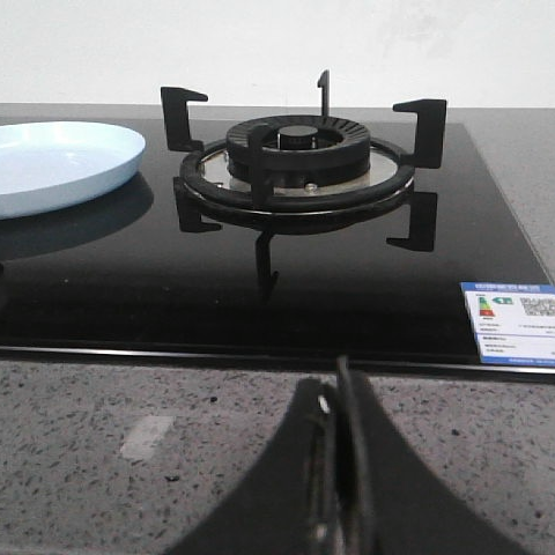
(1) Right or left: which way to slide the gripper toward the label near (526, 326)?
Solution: The answer is right.
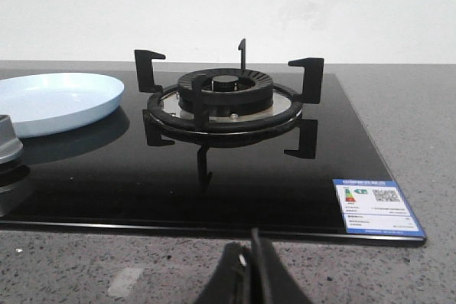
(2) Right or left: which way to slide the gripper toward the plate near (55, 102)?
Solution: The answer is left.
